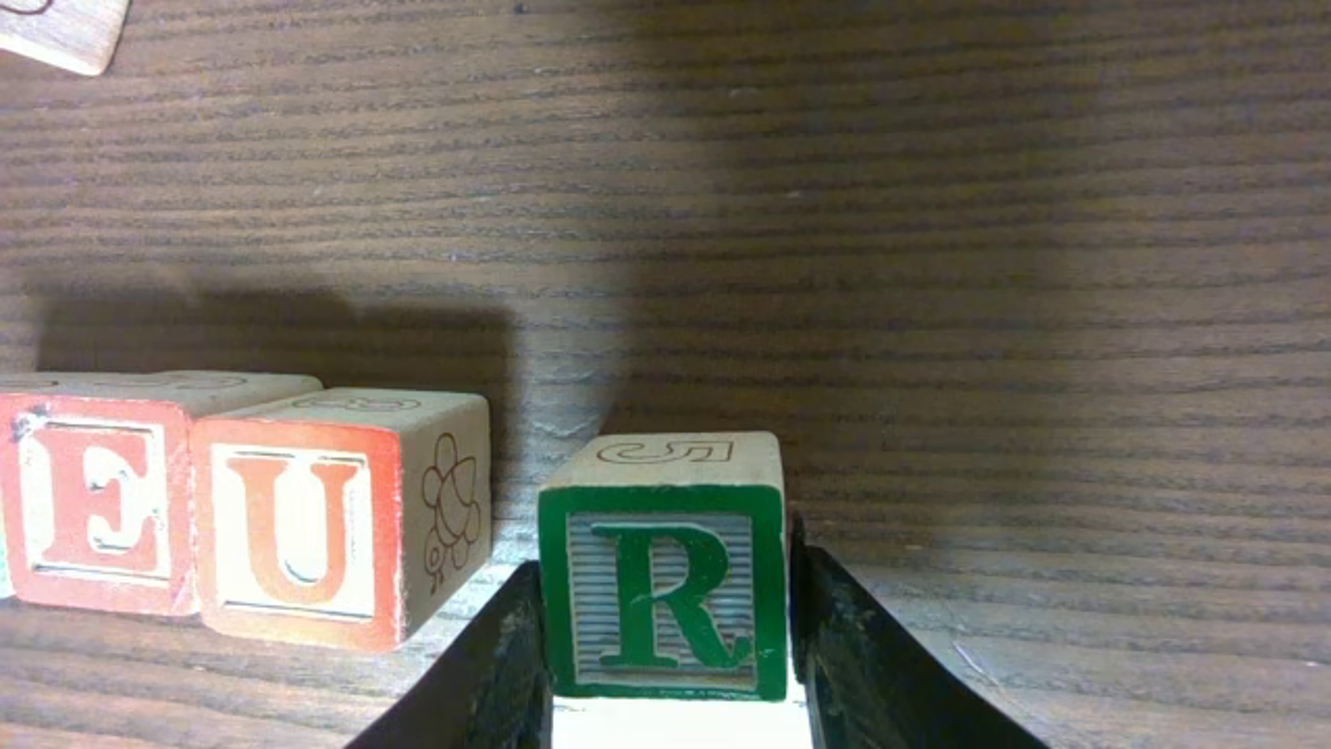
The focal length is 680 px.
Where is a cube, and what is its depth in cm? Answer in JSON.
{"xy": [662, 506], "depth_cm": 8.1}
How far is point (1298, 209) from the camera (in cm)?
9.4
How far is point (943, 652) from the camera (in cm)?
10.7
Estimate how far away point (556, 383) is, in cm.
11.2
